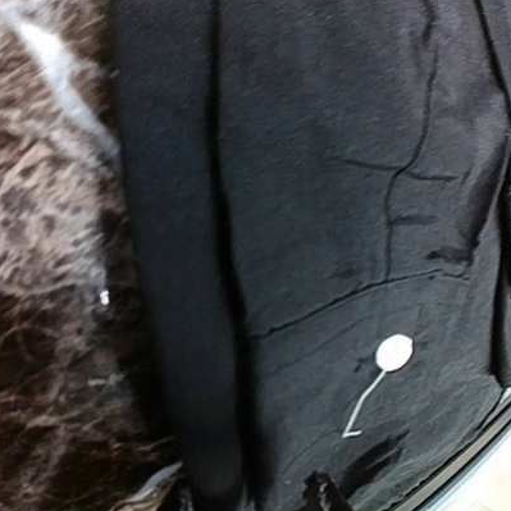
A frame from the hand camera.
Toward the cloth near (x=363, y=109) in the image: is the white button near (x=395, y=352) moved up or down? Up
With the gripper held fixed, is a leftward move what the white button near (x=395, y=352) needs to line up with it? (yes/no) Yes
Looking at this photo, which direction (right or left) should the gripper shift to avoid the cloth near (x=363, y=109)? Left
